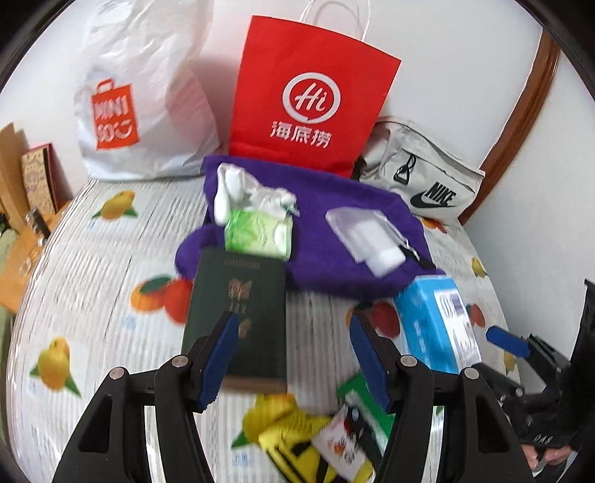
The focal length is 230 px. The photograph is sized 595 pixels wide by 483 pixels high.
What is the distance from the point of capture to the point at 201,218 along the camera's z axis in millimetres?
293

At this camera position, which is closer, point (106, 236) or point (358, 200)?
point (106, 236)

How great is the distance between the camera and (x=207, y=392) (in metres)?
0.064

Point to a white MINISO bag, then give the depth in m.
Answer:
(141, 97), 0.184 m

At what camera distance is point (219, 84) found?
34.5 cm

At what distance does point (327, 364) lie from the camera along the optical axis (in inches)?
8.41

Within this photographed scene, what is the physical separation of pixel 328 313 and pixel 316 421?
4.90 inches

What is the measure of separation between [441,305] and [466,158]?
554mm

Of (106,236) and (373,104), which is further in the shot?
(373,104)

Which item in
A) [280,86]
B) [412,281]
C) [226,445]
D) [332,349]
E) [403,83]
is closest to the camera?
[226,445]

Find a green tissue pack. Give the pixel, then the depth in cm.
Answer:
(258,233), 25.3 cm

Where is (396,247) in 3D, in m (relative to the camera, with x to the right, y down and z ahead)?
(0.146, 0.007, 0.315)

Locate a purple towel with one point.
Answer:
(328, 230)

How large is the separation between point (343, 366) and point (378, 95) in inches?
15.01

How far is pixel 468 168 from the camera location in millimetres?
401

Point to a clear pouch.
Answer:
(368, 237)

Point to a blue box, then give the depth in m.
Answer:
[435, 319], 0.217 m

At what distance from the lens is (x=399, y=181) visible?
1.331ft

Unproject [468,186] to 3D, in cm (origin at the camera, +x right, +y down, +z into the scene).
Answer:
(41.3, -14.2, 43.0)

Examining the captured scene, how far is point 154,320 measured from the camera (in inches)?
7.43

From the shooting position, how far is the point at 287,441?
0.419 feet

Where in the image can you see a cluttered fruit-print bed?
(93, 260)

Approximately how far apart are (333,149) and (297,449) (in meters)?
0.406
